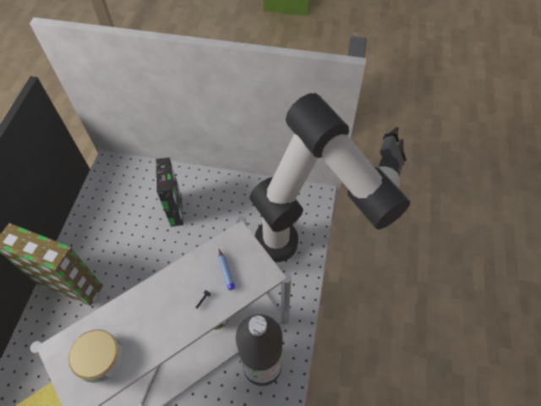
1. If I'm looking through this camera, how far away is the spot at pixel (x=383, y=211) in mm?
Around 915 millimetres
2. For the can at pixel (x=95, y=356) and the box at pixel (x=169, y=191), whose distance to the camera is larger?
The box
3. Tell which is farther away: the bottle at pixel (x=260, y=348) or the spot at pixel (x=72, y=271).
The spot at pixel (x=72, y=271)
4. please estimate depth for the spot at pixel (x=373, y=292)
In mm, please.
Around 1984 millimetres
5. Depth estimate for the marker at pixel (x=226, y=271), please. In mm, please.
Around 916 millimetres
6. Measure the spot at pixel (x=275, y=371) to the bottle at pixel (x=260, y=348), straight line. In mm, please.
Around 167 millimetres
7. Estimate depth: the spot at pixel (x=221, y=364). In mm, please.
Around 1092 millimetres
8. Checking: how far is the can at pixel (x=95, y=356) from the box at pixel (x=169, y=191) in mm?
Around 435 millimetres
